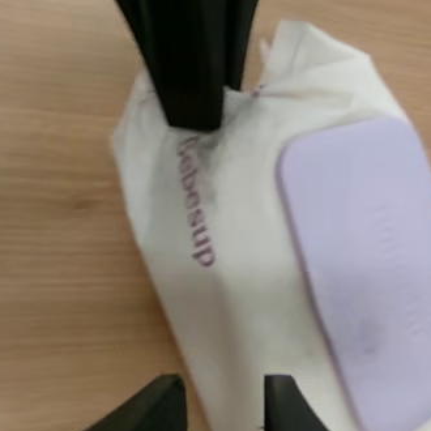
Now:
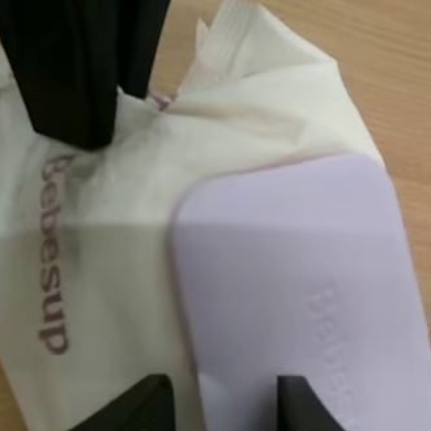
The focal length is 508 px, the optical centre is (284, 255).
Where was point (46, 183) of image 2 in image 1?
[182, 157]
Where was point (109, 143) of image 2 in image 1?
[219, 125]
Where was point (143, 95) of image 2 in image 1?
[240, 90]
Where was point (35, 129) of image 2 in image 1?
[169, 123]
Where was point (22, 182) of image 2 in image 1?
[160, 159]
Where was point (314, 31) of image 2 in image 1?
[341, 36]
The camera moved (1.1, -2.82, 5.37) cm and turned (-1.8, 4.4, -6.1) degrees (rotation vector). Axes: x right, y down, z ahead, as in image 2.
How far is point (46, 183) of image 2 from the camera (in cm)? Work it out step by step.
Same point in image 1: (182, 157)
Lens distortion: small
Without the rotation = (182, 157) rotated by (1.8, -4.4, 6.1) degrees = (152, 126)
Disparity in x = 152 − 46 = 106 px
Pixels from centre = 152 − 284 = -132 px
Depth = (focal length × move right − pixels from centre × move ahead) ÷ disparity = (508 × 1.1 − (-132) × 5.37) ÷ 106 = (558.8 − (-708.84)) ÷ 106 = 1267.64 ÷ 106 = 12.0 cm
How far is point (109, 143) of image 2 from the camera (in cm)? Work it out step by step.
Same point in image 1: (219, 125)
Lens distortion: small
Without the rotation = (219, 125) rotated by (1.8, -4.4, 6.1) degrees = (194, 98)
Disparity in x = 194 − 109 = 85 px
Pixels from centre = 194 − 284 = -90 px
Depth = (focal length × move right − pixels from centre × move ahead) ÷ disparity = (508 × 1.1 − (-90) × 5.37) ÷ 85 = (558.8 − (-483.3)) ÷ 85 = 1042.1 ÷ 85 = 12.3 cm
